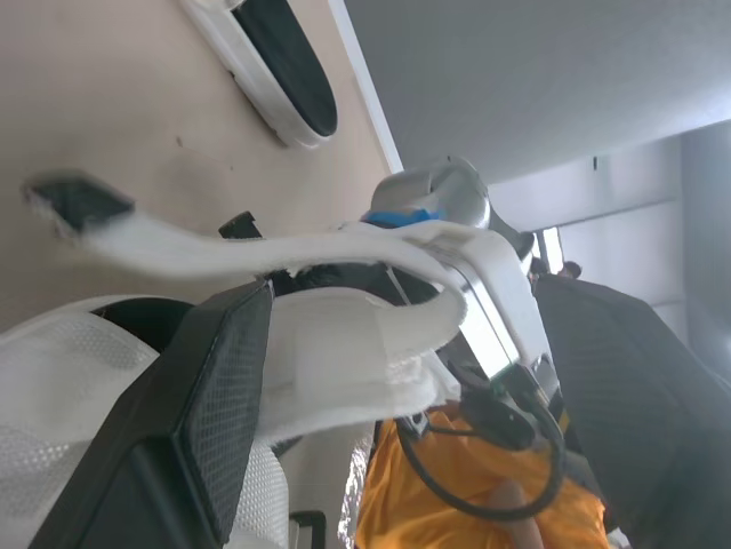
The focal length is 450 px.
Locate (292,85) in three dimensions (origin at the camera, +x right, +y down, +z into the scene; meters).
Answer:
(-0.050, -0.127, 0.303)

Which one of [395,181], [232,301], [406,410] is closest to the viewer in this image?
[232,301]

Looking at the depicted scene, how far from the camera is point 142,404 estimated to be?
0.061m

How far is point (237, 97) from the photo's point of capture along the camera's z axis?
287 mm

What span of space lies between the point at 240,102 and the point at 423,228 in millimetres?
192

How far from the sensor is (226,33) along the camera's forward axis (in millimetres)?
248

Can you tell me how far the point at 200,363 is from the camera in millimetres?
65

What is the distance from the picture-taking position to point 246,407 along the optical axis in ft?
0.269

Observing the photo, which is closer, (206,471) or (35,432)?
(206,471)

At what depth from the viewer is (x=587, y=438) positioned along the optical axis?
0.081m

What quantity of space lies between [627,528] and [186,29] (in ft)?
0.950

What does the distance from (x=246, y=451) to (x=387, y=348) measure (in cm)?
4.8

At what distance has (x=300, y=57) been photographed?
32.1 cm

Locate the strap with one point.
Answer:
(342, 245)

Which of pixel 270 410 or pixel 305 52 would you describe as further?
pixel 305 52

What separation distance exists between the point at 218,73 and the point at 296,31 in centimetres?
8.2

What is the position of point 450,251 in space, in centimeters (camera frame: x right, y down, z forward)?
(2.5, -0.7, 13.6)

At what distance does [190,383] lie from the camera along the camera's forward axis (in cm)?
6.2
